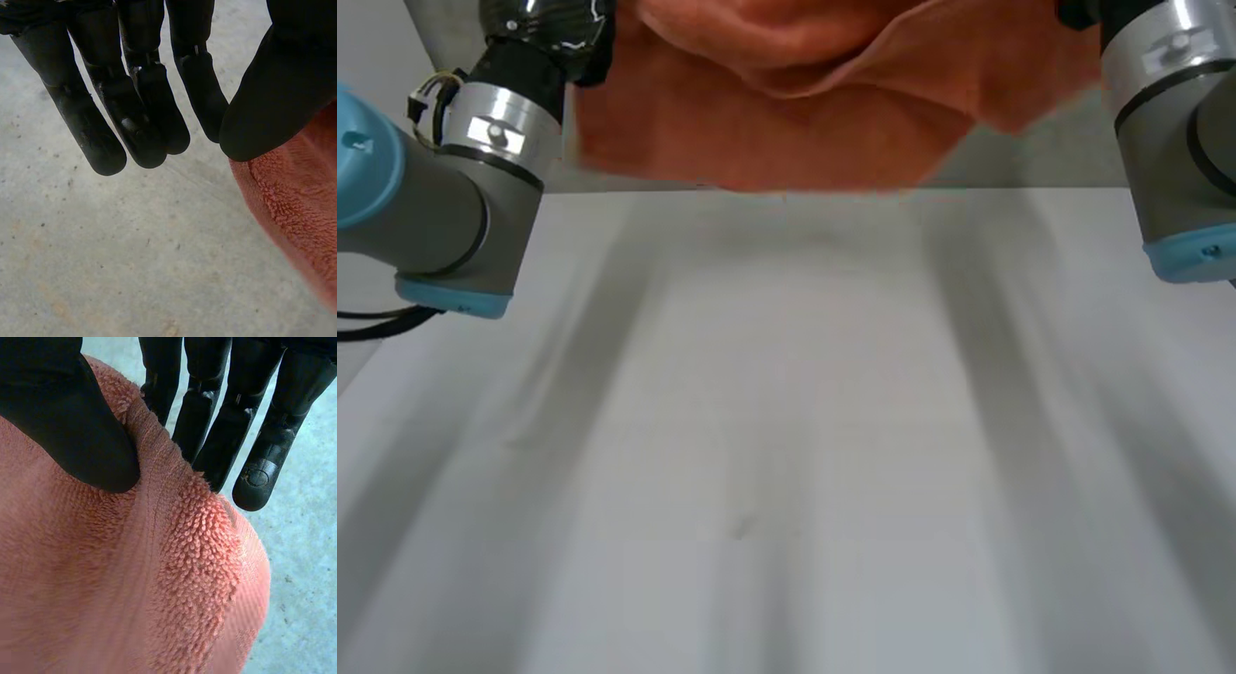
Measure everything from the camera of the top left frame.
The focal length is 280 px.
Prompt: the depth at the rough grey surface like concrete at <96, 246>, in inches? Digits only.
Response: 21

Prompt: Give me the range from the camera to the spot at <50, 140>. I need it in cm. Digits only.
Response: 68

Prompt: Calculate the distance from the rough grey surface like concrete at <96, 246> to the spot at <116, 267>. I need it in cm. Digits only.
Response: 6

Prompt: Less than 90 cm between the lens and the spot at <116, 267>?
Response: Yes

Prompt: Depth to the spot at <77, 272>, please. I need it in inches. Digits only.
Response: 21

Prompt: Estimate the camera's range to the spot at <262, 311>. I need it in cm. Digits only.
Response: 45

